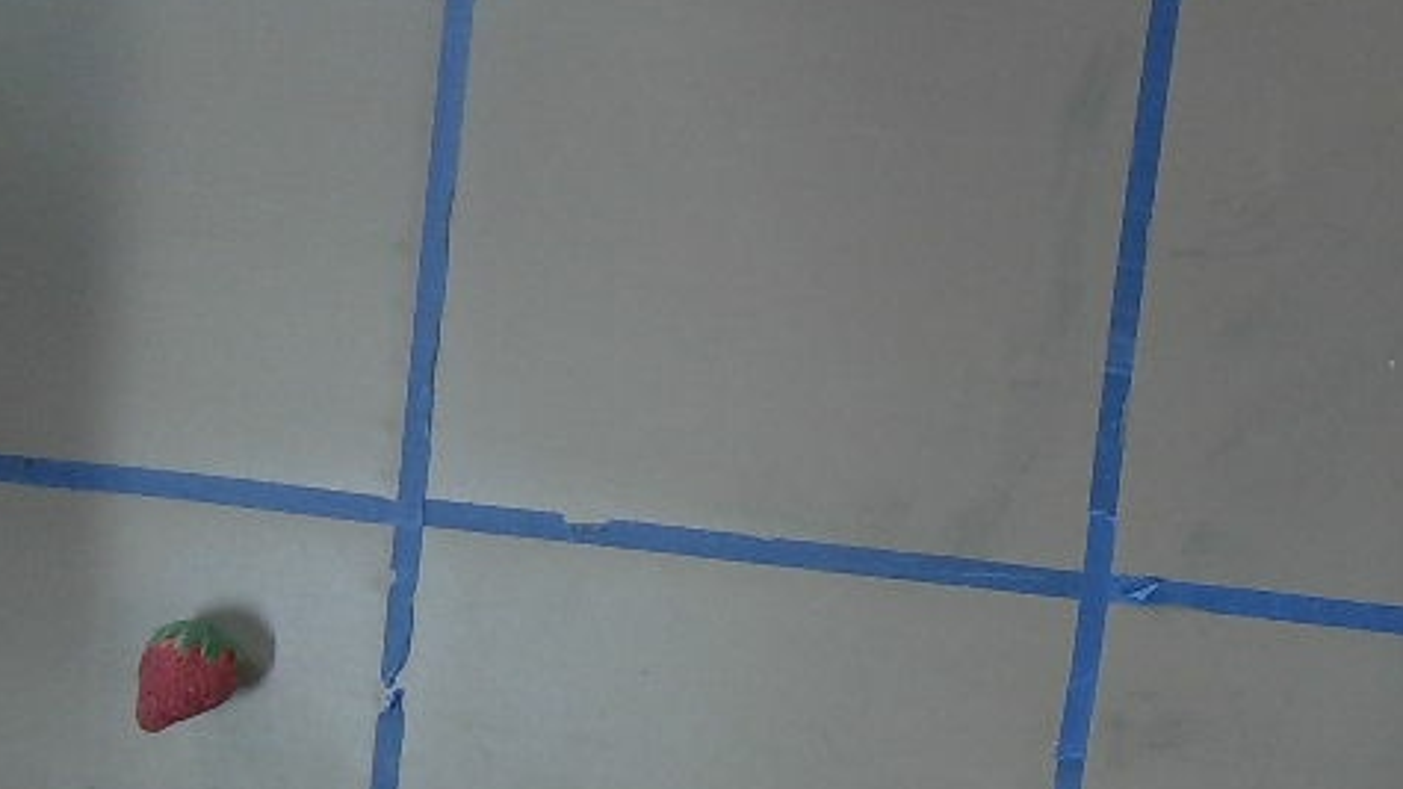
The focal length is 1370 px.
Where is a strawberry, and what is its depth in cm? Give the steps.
Position in the image: (193, 666)
Opposite edges: (187, 622), (187, 716)
Apparent span = 716 − 622 = 94 px
Real span ≈ 3.2 cm
Distance from the camera = focal length × real span / apparent span = 1370 × 3.2 / 94 = 46.6 cm
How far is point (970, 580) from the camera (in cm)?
48.5
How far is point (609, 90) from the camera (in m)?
0.472
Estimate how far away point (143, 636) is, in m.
0.488
